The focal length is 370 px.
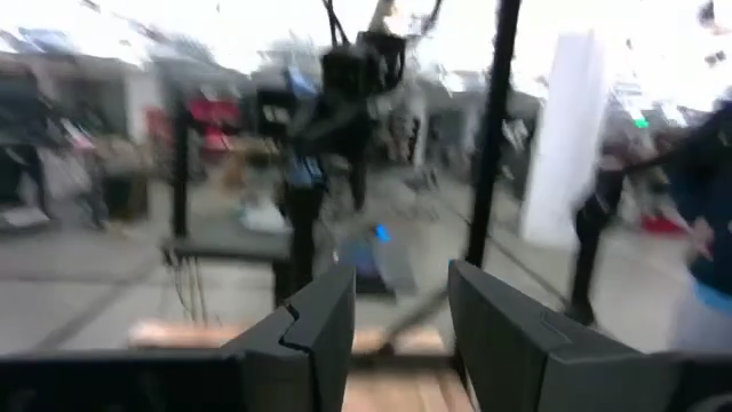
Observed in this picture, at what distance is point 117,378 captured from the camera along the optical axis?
36 millimetres

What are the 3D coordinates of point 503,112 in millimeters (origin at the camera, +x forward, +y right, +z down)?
(660, 240, -173)

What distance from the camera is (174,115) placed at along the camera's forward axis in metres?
0.991

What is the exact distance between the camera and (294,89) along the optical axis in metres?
0.399

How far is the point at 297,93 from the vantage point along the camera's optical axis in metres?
0.388

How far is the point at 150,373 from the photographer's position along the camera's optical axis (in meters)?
0.035

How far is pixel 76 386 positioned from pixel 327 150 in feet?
1.061

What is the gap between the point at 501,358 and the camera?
0.239ft

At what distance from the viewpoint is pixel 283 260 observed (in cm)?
103.9

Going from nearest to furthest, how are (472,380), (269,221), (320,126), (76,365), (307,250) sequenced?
(76,365) → (472,380) → (320,126) → (307,250) → (269,221)

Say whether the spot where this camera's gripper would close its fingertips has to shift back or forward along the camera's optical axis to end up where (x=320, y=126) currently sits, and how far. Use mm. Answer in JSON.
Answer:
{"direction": "forward", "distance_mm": 218}

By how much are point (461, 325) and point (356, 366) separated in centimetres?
77.7

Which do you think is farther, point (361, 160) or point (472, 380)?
point (361, 160)

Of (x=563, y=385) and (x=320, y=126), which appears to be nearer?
(x=563, y=385)

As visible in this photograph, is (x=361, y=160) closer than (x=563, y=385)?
No

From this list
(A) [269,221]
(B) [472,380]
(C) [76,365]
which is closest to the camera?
(C) [76,365]

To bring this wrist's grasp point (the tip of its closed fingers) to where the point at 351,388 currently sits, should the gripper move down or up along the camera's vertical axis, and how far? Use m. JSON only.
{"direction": "down", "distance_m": 0.341}

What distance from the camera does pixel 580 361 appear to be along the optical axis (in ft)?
0.170

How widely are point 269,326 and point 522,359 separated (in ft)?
0.149

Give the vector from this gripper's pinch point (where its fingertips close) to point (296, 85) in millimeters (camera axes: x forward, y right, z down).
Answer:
(285, -87, -152)

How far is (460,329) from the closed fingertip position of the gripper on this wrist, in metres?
0.023

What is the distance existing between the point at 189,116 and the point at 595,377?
111.3cm

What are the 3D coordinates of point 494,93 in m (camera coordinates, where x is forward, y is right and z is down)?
(0.649, 0.221, -0.204)

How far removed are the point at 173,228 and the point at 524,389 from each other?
118.6 cm

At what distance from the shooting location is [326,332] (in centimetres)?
6.6

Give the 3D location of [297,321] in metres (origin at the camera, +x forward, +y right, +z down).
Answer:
(0.068, -0.013, 0.020)

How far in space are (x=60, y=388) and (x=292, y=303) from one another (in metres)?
0.043
